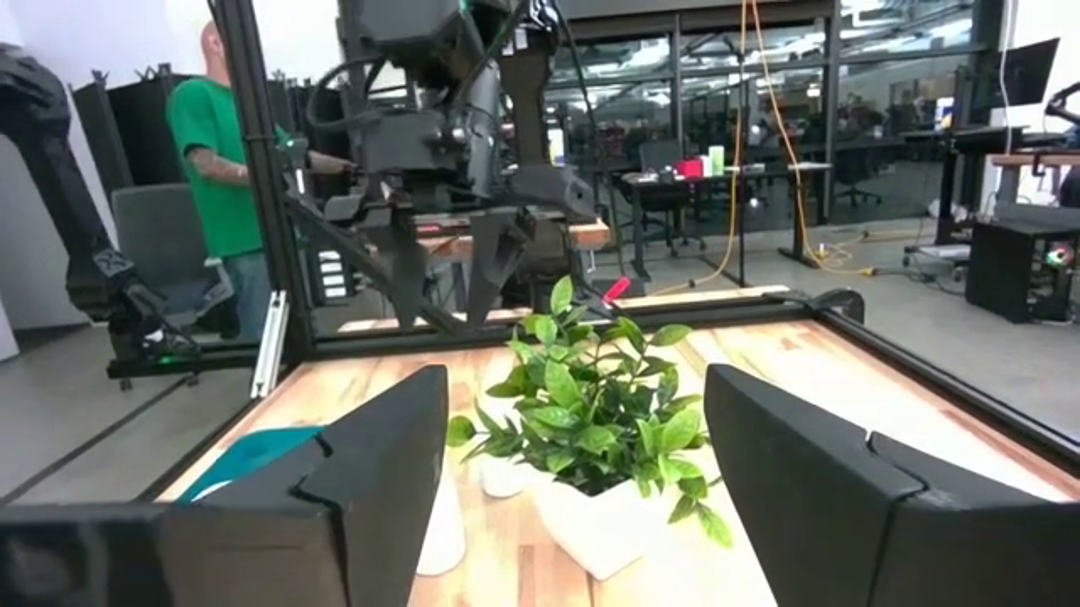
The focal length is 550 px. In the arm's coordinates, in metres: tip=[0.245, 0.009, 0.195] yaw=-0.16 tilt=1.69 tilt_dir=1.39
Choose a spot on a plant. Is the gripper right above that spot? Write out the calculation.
Plant: pixel (604, 429)
Going straight down, the gripper lands: below the image
Error right in the image ≈ 0.016 m
Error up in the image ≈ 0.178 m
Image right, in the arm's axes = (cos(yaw), sin(yaw)) = (cos(-0.16), sin(-0.16)) = (0.987, -0.159)
Image up, in the arm's axes = (-sin(yaw), cos(yaw)) = (0.159, 0.987)
Move = error right × image right + error up × image up = 0.016 × (0.987, -0.159) + 0.178 × (0.159, 0.987) = (0.044, 0.173) m
Goal = tip + move = (0.245, 0.009) + (0.044, 0.173) = (0.289, 0.182) m
Length of the move = √(0.044² + 0.173²) = 0.179 m
Lined up (within 0.02 m)? 0.179 ≥ 0.02, so no
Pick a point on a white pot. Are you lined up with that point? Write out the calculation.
White pot: pixel (604, 528)
Going straight down, the gripper lands: below the image
Error right in the image ≈ 0.010 m
Error up in the image ≈ 0.177 m
Image right, in the arm's axes = (cos(yaw), sin(yaw)) = (cos(-0.16), sin(-0.16)) = (0.987, -0.159)
Image up, in the arm's axes = (-sin(yaw), cos(yaw)) = (0.159, 0.987)
Move = error right × image right + error up × image up = 0.010 × (0.987, -0.159) + 0.177 × (0.159, 0.987) = (0.038, 0.173) m
Goal = tip + move = (0.245, 0.009) + (0.038, 0.173) = (0.283, 0.182) m
Length of the move = √(0.038² + 0.173²) = 0.177 m
Lined up (within 0.02 m)? 0.177 ≥ 0.02, so no
